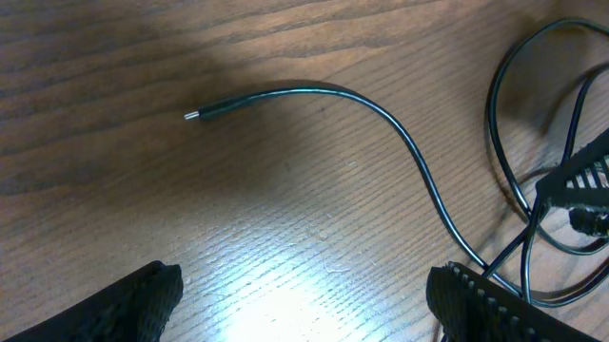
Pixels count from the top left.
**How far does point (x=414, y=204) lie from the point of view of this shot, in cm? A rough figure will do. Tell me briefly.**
The camera is separated from point (x=414, y=204) by 19 centimetres.

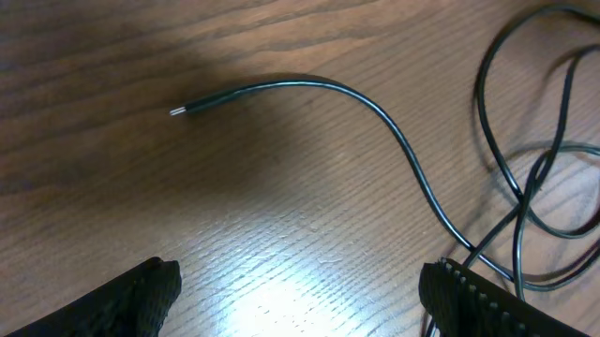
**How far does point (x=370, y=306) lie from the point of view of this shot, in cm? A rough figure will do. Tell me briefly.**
The camera is separated from point (x=370, y=306) by 18 centimetres.

